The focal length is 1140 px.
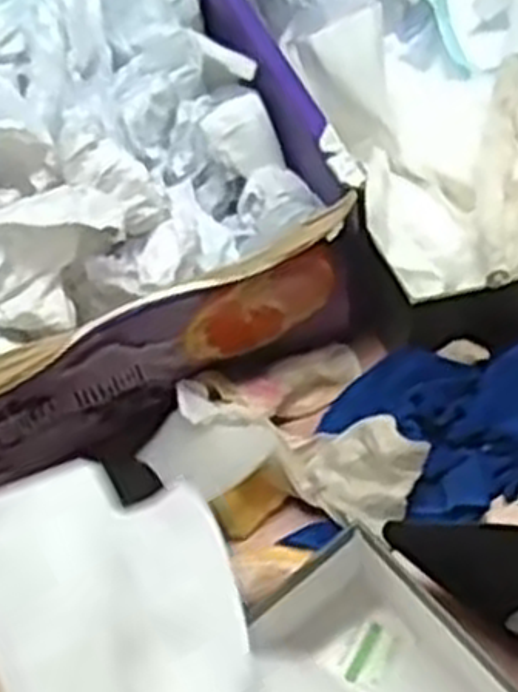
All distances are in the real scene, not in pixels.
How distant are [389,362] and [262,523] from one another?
12.5 centimetres

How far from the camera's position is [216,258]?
2.242ft

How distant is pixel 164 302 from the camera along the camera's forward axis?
0.630 meters

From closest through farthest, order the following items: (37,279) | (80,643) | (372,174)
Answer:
(80,643) → (37,279) → (372,174)

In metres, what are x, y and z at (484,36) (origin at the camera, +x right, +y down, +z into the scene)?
(0.157, -0.215, 0.799)

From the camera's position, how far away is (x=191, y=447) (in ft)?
2.204

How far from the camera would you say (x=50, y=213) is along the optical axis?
1.968ft

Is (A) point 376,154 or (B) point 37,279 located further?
(A) point 376,154

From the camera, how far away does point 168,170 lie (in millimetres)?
703

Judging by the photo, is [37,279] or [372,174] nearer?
[37,279]

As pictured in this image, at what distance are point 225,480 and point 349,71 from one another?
0.252 meters

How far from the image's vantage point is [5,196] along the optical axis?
0.676 m

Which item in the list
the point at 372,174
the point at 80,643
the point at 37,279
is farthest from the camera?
the point at 372,174

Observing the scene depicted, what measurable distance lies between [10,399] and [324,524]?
0.199m

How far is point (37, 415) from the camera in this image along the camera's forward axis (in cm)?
66.7

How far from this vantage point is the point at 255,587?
64.4cm

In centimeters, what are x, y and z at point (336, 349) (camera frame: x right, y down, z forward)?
(5.1, 0.2, 74.3)

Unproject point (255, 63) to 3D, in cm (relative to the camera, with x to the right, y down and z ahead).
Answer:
(-0.1, -16.6, 68.9)

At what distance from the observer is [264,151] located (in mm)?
699

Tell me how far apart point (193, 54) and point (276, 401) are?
0.214 meters

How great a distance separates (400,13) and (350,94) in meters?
0.157

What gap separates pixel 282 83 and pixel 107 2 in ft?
0.486
